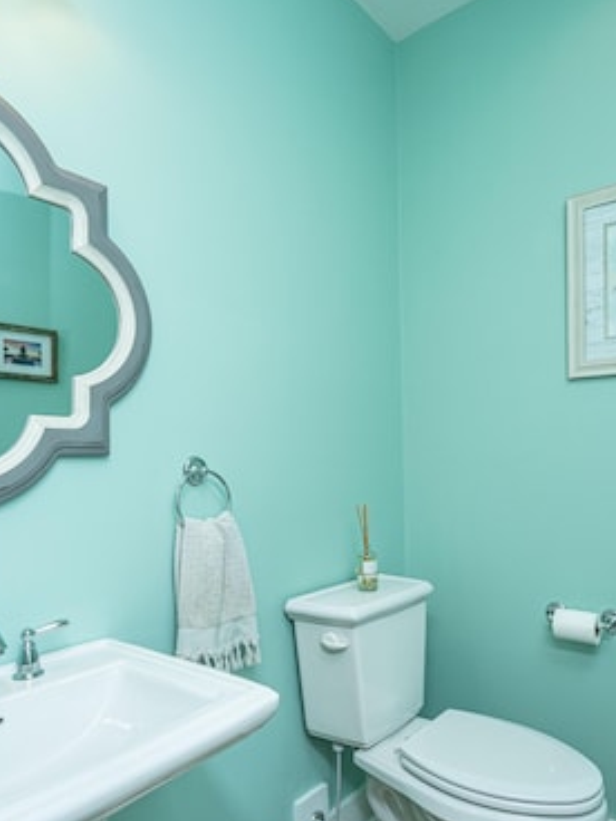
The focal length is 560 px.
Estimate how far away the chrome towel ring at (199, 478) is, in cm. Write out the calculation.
Edges: (197, 456), (178, 521)
True size ≈ 16.0 cm
Size in pixels = sqrt((197 - 178)^2 + (521 - 456)^2) = 68 px
Depth = focal length * true size / size in pixels = 560 * 16.0 / 68 = 131.8 cm
